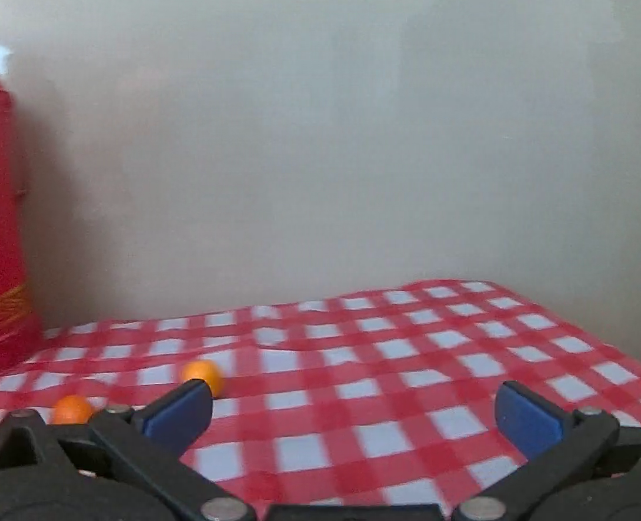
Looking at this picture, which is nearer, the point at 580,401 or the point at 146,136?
the point at 580,401

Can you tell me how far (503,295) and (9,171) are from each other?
59.4 centimetres

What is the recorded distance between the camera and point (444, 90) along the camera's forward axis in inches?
20.40

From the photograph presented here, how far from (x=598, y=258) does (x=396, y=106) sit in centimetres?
43.5

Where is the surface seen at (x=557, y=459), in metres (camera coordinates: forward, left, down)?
(0.064, -0.042, 0.035)

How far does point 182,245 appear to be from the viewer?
503 millimetres

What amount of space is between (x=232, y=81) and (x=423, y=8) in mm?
260

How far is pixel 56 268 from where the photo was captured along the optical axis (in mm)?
474

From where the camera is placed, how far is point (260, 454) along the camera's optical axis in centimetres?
26.5

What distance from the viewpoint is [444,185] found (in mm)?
549

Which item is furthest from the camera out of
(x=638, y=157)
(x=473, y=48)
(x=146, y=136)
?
(x=638, y=157)

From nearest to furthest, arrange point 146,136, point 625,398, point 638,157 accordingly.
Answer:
point 625,398 → point 146,136 → point 638,157

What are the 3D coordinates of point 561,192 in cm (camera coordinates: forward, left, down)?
(58.7, -36.2, -10.8)

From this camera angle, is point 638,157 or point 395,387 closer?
point 395,387

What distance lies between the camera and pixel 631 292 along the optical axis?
669 millimetres

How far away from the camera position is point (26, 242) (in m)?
0.459

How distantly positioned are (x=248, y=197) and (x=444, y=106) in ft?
0.891

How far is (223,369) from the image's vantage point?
14.38 inches

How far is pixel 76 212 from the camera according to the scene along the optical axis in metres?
0.466

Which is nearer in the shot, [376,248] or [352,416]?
[352,416]

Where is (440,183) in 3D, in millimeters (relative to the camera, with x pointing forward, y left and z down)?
(547, -154, -100)

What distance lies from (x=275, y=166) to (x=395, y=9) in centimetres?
25.1

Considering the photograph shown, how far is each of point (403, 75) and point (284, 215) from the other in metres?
0.229
